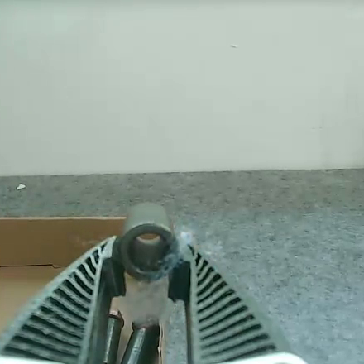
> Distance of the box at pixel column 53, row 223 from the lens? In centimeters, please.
30.2 cm
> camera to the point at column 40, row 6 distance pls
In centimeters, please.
37.6 cm
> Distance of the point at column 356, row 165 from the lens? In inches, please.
18.8 in
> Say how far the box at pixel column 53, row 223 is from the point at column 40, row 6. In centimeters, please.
22.9 cm
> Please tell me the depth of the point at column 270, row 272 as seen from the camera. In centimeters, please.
31.8 cm
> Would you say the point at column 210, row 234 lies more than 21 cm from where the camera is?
Yes
